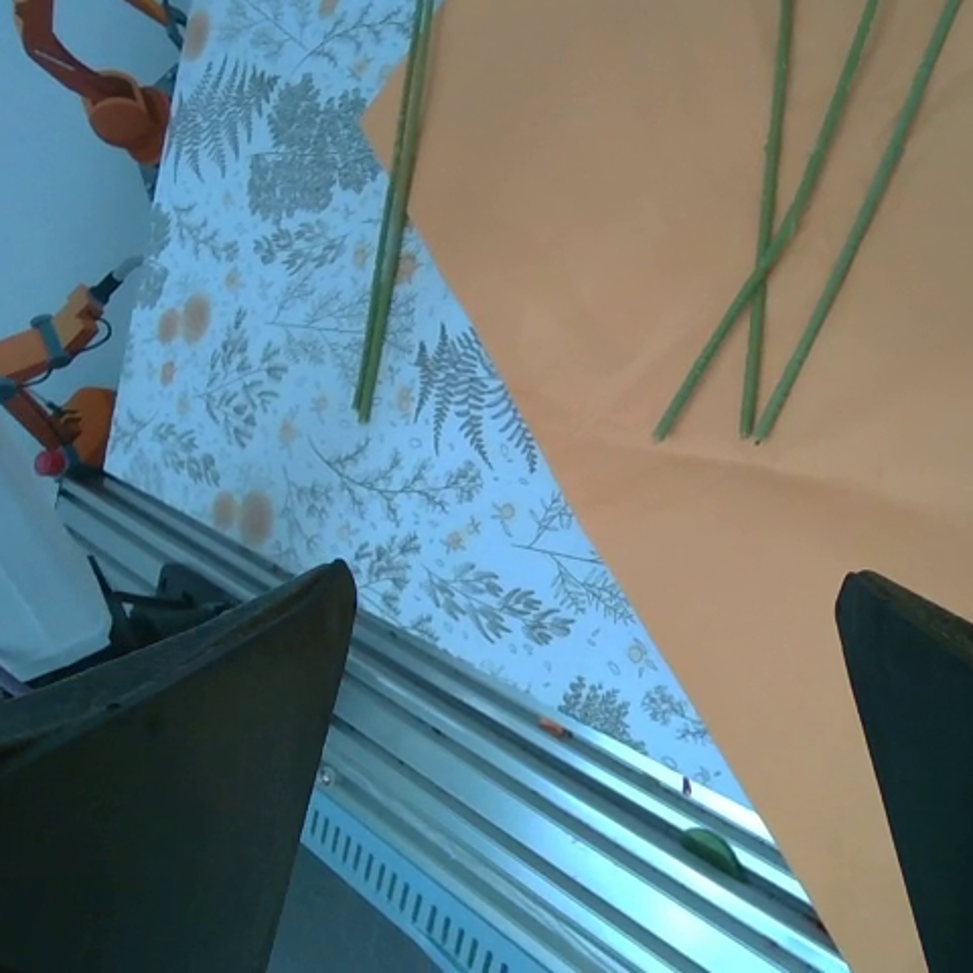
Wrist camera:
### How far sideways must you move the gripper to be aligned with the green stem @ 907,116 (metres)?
Estimate: 0.126 metres right.

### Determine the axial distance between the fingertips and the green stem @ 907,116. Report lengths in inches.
Around 9.6 inches forward.

